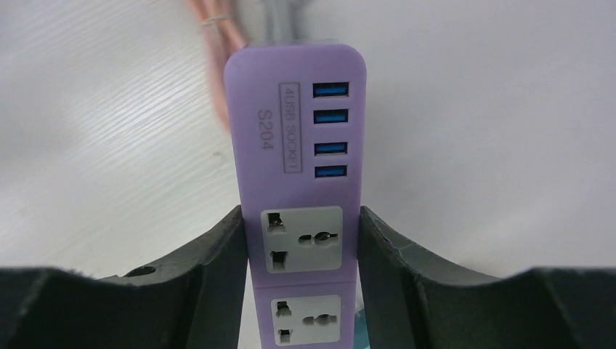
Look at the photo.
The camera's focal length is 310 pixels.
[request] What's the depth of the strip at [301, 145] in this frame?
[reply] 11.5 cm.
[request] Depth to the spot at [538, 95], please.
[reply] 26.2 cm.
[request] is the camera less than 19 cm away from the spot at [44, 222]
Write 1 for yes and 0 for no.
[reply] 0
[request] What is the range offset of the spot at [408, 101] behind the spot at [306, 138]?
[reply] 14.2 cm.
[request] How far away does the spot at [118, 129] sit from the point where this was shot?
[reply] 24.3 cm.
